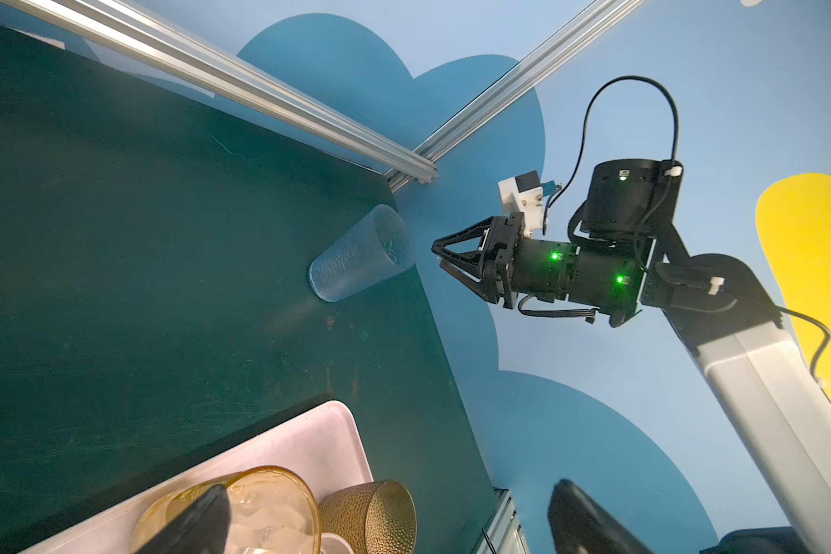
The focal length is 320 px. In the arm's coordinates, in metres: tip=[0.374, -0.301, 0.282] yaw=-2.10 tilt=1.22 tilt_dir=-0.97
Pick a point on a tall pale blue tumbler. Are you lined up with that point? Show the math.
Tall pale blue tumbler: at (369, 255)
Spot straight below the gripper: (134, 500)
Error right in the picture: about 0.129 m
Error up in the picture: about 0.240 m
Picture right, in the arm's axes = (cos(yaw), sin(yaw)) = (cos(-2.10), sin(-2.10)) = (-0.505, -0.863)
Picture up, in the arm's axes = (-sin(yaw), cos(yaw)) = (0.863, -0.505)
Move = error right * picture right + error up * picture up = 0.129 * (-0.505, -0.863) + 0.240 * (0.863, -0.505) = (0.142, -0.233) m
Goal = tip + move = (0.374, -0.301) + (0.142, -0.233) = (0.516, -0.534) m
Length of the move = sqrt(0.142^2 + (-0.233)^2) = 0.273 m
Lined up (within 0.02 m)? 0.273 >= 0.02, so no
